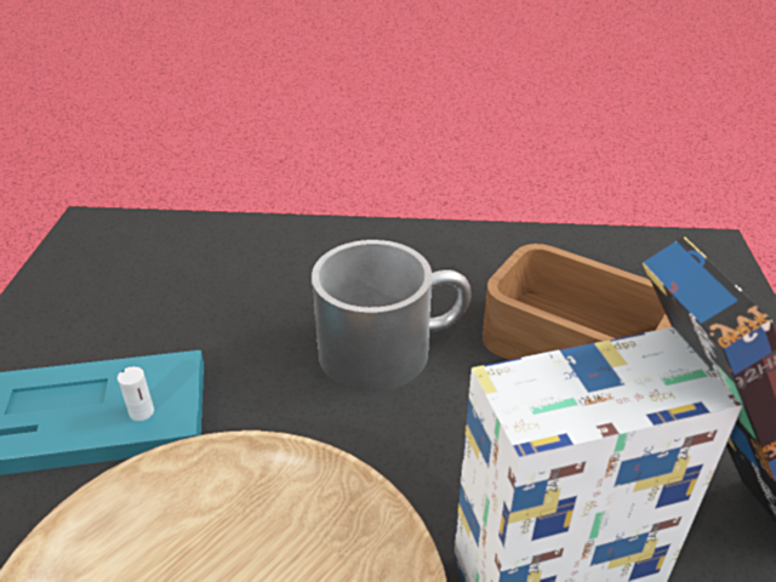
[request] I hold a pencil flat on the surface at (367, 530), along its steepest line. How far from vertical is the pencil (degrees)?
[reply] 58°.
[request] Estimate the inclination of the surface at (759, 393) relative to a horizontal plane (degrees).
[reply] 90°.
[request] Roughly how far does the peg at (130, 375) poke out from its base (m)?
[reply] 0.033 m.
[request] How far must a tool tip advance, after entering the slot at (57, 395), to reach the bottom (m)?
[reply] 0.003 m.
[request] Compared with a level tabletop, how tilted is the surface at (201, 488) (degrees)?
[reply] 31°.
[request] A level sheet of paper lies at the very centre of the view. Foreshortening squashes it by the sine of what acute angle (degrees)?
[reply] 38°.
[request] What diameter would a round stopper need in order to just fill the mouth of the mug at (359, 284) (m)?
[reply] 0.072 m.
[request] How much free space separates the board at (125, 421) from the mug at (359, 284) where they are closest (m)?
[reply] 0.083 m.
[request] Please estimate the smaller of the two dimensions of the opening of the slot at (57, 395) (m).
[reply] 0.023 m.
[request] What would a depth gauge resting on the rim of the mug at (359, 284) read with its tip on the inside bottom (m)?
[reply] 0.068 m.
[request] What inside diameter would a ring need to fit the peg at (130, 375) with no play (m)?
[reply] 0.015 m.
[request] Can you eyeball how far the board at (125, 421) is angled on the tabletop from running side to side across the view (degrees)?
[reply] 10°.
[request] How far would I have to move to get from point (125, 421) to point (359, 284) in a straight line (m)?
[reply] 0.188 m.
